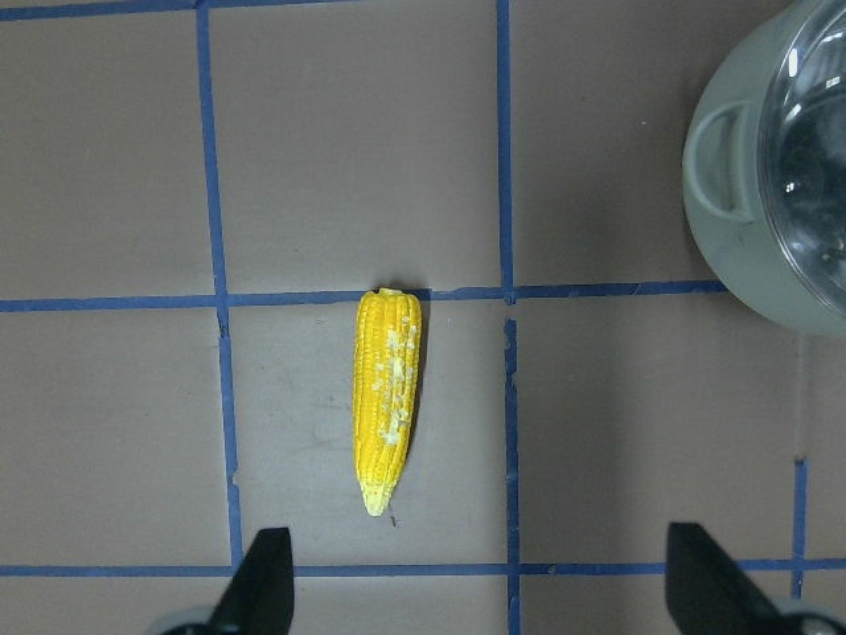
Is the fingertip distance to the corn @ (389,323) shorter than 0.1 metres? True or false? false
